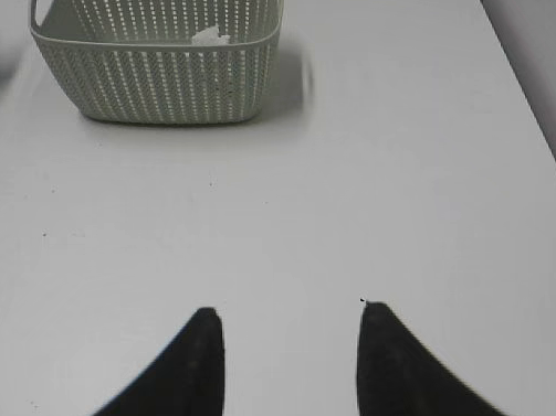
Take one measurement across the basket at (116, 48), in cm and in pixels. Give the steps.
Physical span ≈ 18.4 cm
Edge pixels: (43, 57), (274, 57)
Span in the image = 274 − 43 = 231 px
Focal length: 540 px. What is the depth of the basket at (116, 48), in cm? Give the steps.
Depth = focal length × physical span ÷ span in the image = 540 × 18.4 ÷ 231 = 43.0 cm
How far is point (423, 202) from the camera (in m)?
0.44
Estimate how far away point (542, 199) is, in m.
0.45
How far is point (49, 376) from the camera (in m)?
0.34
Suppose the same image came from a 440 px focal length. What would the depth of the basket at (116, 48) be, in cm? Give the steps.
Depth = focal length × physical span ÷ span in the image = 440 × 18.4 ÷ 231 = 35.0 cm
